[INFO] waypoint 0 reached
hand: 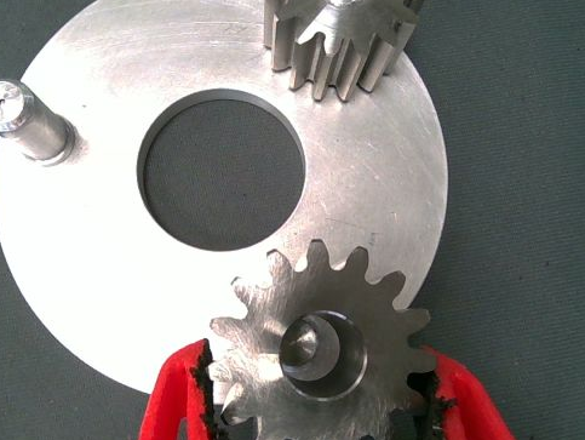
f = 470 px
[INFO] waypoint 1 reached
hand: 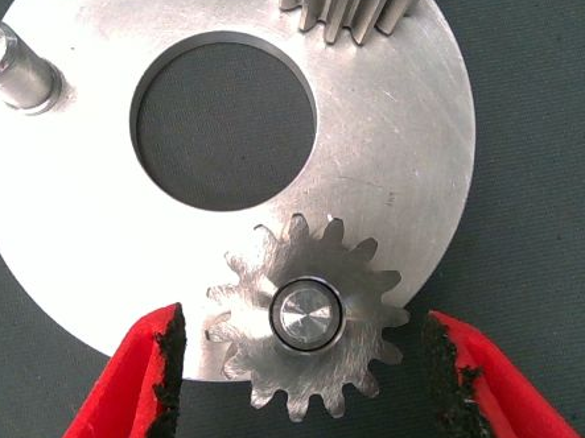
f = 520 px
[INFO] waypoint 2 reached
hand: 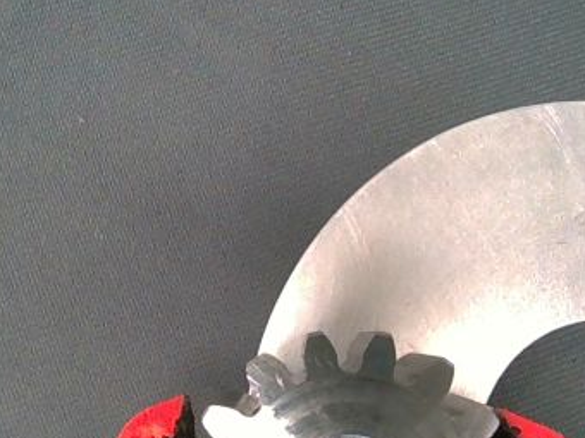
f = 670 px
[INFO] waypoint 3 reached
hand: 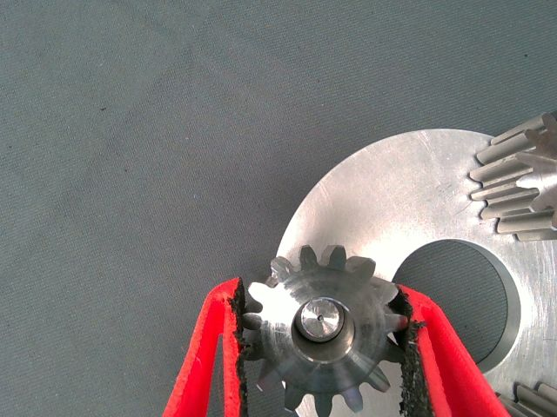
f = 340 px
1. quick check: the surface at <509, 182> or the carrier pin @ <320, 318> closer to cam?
The carrier pin @ <320, 318>
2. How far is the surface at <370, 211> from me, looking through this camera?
12.6 cm
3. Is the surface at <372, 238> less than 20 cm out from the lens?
Yep
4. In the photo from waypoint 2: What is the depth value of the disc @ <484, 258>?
12.7 cm
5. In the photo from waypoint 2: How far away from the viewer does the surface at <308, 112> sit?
13.8 cm
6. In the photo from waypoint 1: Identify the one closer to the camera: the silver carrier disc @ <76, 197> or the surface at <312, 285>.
The surface at <312, 285>
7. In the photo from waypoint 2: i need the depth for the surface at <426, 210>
12.8 cm
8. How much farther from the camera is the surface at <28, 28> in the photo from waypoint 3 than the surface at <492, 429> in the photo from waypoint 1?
6.4 cm
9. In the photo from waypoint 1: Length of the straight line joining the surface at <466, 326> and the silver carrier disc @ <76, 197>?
9.8 cm
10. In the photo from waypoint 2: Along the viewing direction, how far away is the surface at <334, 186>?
13.5 cm
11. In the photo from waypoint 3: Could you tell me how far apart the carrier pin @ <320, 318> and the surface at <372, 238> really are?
5.1 cm
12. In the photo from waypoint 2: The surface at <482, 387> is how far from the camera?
12.3 cm
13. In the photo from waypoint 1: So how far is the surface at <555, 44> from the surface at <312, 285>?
11.1 cm
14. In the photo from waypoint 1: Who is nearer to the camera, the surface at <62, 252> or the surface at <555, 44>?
The surface at <62, 252>
